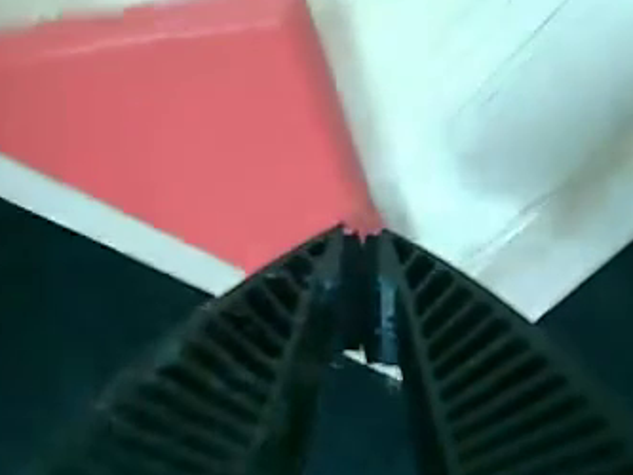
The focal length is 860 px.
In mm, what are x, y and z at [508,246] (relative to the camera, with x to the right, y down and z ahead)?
(33, 2, 146)

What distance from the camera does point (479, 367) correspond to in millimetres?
100

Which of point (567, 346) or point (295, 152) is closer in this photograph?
point (295, 152)

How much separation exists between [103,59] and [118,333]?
0.073 meters

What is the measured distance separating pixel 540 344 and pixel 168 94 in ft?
0.211

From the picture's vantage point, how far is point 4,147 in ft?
0.464

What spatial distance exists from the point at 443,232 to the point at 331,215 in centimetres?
2.0

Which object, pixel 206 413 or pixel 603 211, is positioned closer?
pixel 206 413

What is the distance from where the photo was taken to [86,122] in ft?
0.442

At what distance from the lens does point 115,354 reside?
188mm

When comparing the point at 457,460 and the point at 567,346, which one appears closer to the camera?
the point at 457,460

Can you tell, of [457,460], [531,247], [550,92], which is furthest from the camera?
[531,247]

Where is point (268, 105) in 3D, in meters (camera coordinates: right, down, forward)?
(-0.007, -0.019, 0.126)

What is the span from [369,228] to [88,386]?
84 millimetres

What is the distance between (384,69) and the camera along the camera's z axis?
125mm

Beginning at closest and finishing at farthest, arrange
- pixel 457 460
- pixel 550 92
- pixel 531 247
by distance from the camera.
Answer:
pixel 457 460 → pixel 550 92 → pixel 531 247

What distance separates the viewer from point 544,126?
12.7 centimetres

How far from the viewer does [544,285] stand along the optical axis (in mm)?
149

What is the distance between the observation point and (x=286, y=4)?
116 mm

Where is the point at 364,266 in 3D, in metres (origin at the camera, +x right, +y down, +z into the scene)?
(0.007, 0.004, 0.129)

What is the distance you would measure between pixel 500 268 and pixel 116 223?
6.6cm

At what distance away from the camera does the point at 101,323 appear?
0.594 ft

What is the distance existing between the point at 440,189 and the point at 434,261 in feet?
0.077
